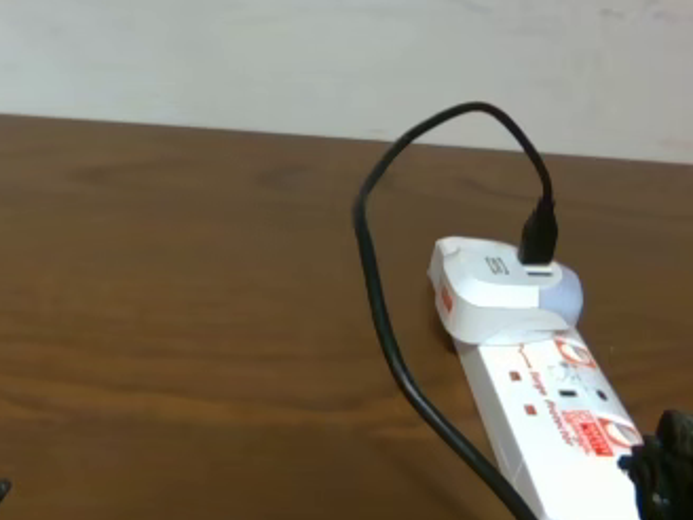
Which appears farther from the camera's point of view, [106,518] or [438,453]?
[438,453]

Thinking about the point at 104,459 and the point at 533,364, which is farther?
the point at 533,364

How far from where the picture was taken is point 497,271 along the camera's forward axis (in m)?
0.358

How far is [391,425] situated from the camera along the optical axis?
0.330 m

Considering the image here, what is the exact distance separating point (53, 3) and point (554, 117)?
0.451m

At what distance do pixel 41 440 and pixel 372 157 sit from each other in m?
0.365

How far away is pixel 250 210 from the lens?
0.486 metres

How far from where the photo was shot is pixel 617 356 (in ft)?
1.315

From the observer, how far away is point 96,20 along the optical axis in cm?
55.0

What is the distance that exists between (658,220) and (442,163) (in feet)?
0.558

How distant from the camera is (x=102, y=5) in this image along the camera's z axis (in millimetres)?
544

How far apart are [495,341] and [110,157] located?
34.0 cm

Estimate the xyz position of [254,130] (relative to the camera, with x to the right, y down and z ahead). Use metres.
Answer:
(-0.084, -0.118, 0.615)

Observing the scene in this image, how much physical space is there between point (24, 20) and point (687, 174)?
0.594 m

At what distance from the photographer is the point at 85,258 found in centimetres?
41.5

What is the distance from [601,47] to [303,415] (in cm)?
45.3

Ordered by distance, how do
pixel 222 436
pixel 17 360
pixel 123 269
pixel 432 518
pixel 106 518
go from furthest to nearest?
pixel 123 269, pixel 17 360, pixel 222 436, pixel 432 518, pixel 106 518

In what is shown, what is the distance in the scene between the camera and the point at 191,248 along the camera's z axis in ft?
1.431

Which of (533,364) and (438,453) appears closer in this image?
(438,453)

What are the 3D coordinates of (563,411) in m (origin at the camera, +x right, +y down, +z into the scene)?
(0.099, 0.069, 0.328)

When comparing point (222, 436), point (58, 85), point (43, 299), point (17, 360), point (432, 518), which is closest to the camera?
point (432, 518)

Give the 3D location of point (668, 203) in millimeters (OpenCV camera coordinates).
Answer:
(259, -46, 578)

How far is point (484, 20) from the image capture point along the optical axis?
58.6 centimetres
